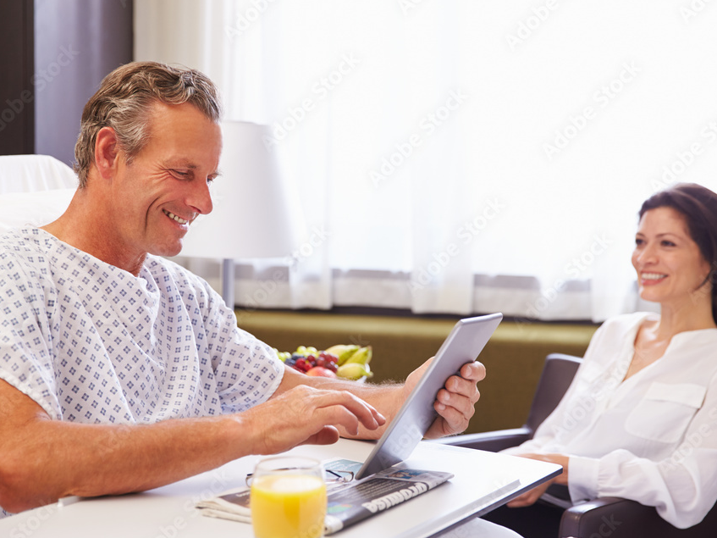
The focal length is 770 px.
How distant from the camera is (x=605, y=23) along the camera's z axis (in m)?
2.88

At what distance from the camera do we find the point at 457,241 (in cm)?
301

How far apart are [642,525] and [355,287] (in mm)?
1623

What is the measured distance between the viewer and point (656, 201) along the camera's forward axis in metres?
2.20

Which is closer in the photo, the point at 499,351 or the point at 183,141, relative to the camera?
the point at 183,141

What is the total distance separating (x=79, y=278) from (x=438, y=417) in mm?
669

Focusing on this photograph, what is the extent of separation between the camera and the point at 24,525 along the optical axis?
97 centimetres

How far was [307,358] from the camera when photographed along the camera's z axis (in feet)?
6.64

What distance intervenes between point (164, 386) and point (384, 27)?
207 cm

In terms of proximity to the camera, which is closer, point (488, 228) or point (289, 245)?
point (289, 245)

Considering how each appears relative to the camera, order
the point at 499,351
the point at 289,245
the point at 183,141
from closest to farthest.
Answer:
the point at 183,141 → the point at 289,245 → the point at 499,351

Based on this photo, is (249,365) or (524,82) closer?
(249,365)

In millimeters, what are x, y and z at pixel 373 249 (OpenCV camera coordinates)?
(62, -79, 3158)

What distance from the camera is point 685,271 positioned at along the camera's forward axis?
2.13 m

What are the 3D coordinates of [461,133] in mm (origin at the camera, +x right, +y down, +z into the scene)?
(399, -523, 2992)

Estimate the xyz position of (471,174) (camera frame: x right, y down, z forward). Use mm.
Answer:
(436, -367, 2999)

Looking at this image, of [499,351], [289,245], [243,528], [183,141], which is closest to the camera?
[243,528]

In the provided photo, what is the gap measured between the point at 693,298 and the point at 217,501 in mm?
1612

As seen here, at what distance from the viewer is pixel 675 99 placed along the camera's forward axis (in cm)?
283

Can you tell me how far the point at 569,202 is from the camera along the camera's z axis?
9.61ft

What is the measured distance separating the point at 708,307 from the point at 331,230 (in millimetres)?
1503

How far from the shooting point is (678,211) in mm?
2157

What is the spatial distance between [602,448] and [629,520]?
0.35m
